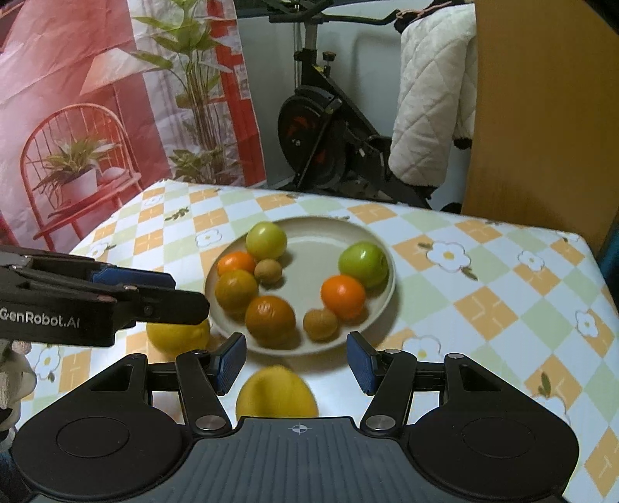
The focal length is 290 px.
The white quilted cloth at x=437, y=98 sits 51.2 cm from the camera.
The green fruit at x=362, y=260 sits 26.4 cm from the camera.
The plate at x=317, y=240 sits 35.2 cm from the camera.
The small orange fruit at x=342, y=294 sits 24.6 cm from the camera.
The width across the small orange fruit at x=342, y=294 works out to 4.3 cm.
Straight-line distance, the green fruit at x=362, y=260 to the white quilted cloth at x=437, y=98: 52.0 cm.
